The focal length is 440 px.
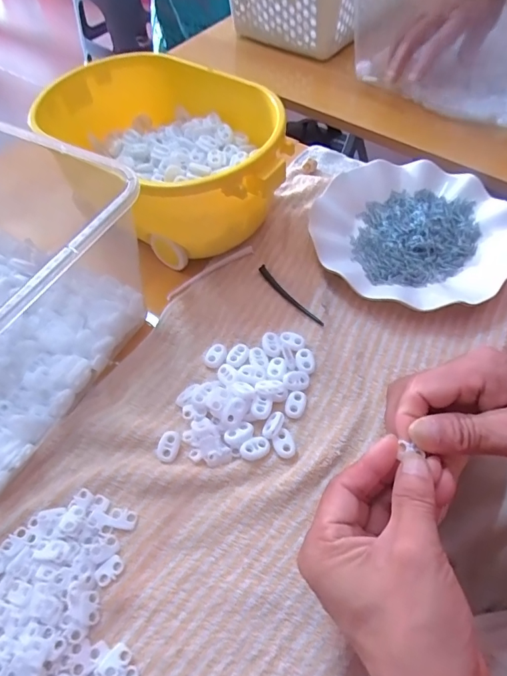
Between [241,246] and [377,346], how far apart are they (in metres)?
0.163

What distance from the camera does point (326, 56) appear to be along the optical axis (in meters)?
0.627

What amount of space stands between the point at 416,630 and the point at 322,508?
0.070 meters

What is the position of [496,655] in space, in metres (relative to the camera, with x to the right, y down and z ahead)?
(0.167, 0.218, 0.303)

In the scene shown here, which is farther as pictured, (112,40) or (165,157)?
(112,40)

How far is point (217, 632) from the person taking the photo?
0.866 feet

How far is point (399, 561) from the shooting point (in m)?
0.205

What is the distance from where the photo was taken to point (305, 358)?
1.166 feet

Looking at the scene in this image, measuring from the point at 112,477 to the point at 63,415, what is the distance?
0.062m

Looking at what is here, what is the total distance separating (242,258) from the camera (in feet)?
1.392

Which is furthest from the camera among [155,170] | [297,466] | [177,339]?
[155,170]

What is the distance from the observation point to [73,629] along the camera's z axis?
26.4 cm

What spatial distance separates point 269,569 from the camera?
28.1cm

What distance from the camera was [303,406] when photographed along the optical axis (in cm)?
33.7

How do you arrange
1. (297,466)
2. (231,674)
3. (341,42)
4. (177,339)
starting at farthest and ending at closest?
(341,42), (177,339), (297,466), (231,674)

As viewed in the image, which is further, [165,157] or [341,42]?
[341,42]

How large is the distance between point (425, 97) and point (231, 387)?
0.463 metres

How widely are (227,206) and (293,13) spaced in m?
0.408

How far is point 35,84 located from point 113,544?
1799mm

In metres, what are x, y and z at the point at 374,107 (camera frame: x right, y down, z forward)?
(0.153, -0.292, 0.558)

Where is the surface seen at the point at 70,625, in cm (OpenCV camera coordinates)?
(-11.0, 17.2, 26.4)

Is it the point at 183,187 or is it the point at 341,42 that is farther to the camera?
the point at 341,42

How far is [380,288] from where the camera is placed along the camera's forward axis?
15.04 inches
